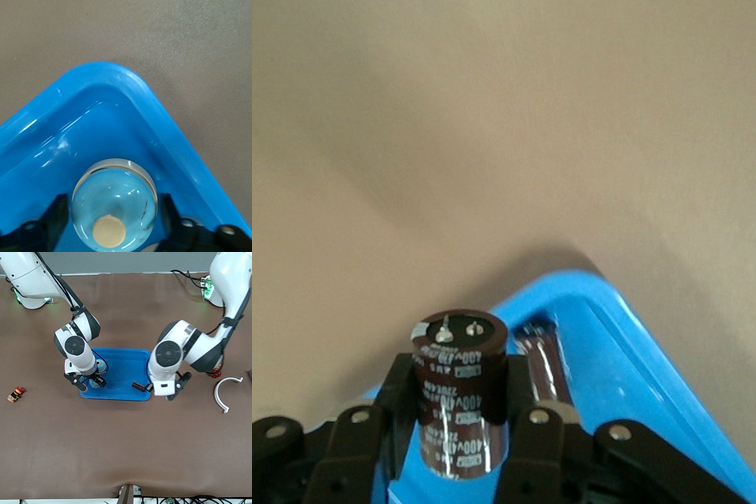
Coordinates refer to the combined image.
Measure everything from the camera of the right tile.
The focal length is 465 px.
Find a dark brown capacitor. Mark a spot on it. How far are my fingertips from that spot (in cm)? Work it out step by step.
Where the fingertips would meet: pixel (461, 397), depth ≈ 16.4 cm
Dark brown capacitor: pixel (457, 361), depth ≈ 13.0 cm
Forward = object depth - fingertip depth = 13.0 - 16.4 = -3.4 cm
Right of the fingertips ≈ 0.1 cm
Down from the fingertips ≈ -2.3 cm
Total distance = sqrt(forward^2 + right^2 + down^2) = sqrt((-3.4)^2 + 0.1^2 + (-2.3)^2) = 4.1 cm
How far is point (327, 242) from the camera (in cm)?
32.3
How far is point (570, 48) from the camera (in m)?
0.275
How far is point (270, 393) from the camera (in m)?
0.358
